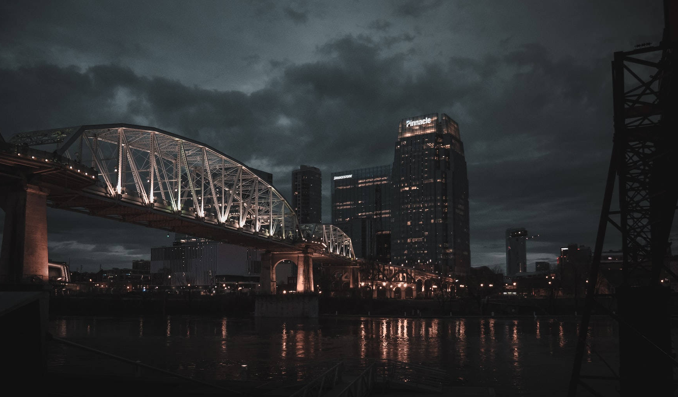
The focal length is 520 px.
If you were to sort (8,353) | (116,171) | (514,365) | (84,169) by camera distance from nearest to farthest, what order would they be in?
1. (8,353)
2. (514,365)
3. (84,169)
4. (116,171)

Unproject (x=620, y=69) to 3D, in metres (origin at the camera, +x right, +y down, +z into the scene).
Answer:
(7.60, -3.47, 13.99)

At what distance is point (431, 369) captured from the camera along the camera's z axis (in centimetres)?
2594

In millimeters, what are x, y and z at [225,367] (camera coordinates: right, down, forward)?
(-8287, 12305, 38315)

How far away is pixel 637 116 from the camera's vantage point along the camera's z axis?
1446 cm

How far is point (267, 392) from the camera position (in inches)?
855

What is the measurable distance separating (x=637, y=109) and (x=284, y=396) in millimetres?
16005

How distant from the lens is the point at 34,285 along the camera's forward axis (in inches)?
1907

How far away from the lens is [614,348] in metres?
48.9

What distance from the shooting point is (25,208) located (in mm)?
54069

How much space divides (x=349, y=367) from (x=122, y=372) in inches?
521

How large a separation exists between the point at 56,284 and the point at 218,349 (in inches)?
1105

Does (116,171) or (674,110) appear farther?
(116,171)

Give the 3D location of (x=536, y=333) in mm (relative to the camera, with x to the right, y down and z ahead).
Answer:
(25292, 17329, 66623)

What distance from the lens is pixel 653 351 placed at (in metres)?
12.9

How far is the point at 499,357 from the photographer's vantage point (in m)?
43.8

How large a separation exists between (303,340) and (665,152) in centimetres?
5508

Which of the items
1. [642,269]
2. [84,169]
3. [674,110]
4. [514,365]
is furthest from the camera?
[84,169]

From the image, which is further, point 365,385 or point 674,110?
point 365,385

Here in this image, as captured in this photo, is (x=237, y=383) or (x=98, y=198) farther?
(x=98, y=198)

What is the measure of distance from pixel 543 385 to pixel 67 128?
61571 millimetres

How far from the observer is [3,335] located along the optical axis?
7.77 metres

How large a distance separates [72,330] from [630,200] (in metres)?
83.4
